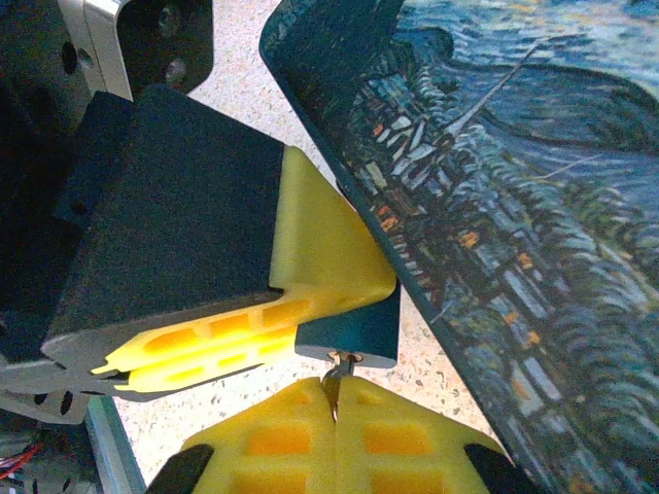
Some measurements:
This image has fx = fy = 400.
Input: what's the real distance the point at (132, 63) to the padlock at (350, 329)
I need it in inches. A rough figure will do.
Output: 4 inches
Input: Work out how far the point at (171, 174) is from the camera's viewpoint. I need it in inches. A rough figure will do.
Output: 3 inches
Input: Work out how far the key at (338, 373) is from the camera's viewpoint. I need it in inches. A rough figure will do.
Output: 4 inches
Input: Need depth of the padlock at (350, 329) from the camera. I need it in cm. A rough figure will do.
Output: 9 centimetres
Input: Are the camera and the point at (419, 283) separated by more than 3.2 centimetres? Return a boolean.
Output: True
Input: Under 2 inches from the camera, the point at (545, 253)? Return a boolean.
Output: False
